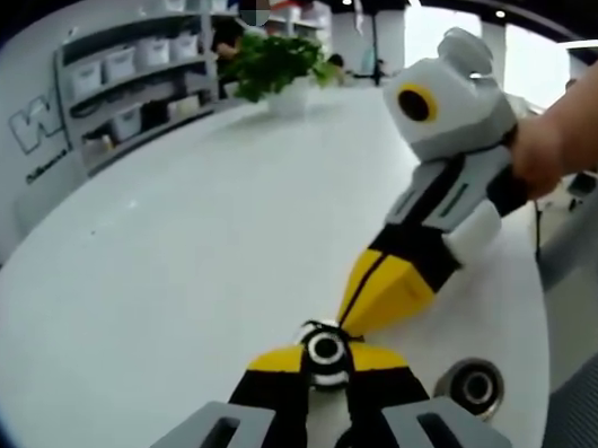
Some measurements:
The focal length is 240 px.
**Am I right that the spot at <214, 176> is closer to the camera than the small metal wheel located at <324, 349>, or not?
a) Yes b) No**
b)

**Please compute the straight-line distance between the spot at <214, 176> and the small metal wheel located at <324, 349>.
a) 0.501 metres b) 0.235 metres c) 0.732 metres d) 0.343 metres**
d)

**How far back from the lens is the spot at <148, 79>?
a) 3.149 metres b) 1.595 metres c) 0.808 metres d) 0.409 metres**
b)

